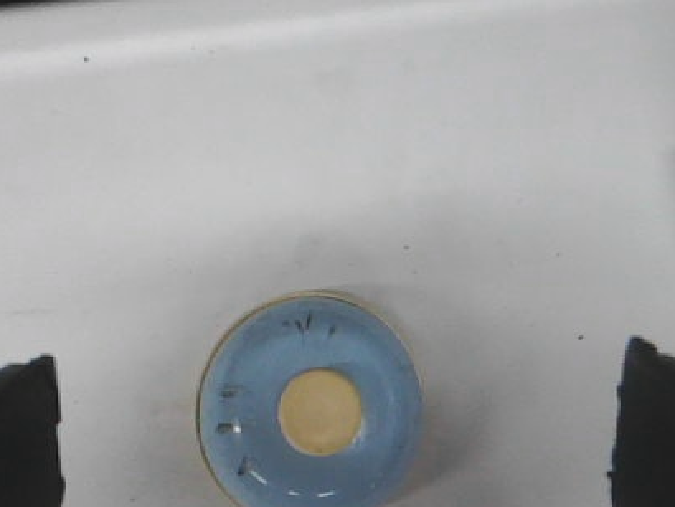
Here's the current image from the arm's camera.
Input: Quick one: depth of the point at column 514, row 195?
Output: Depth: 252 millimeters.
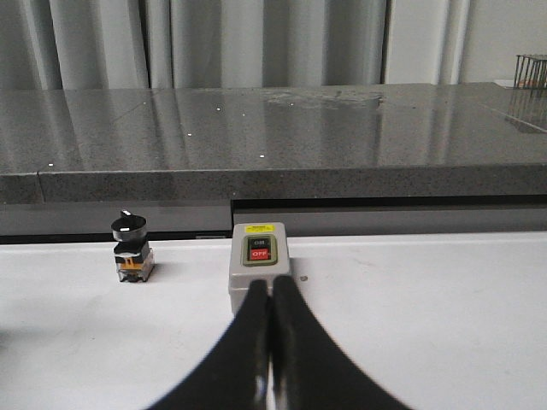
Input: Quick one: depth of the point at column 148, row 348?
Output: Depth: 364 millimeters.
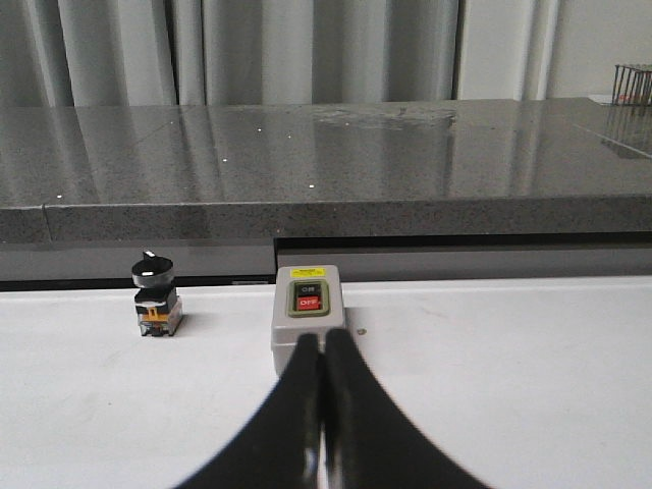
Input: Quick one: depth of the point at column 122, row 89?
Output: Depth: 1074 millimeters.
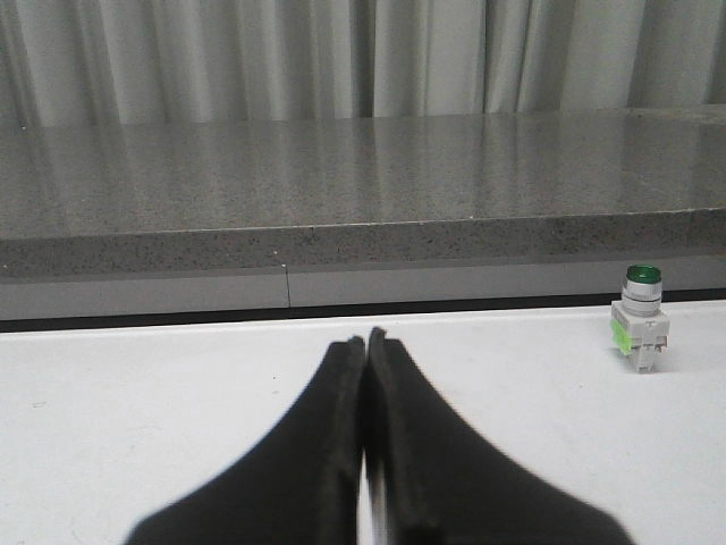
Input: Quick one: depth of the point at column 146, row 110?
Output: Depth: 1091 millimeters.
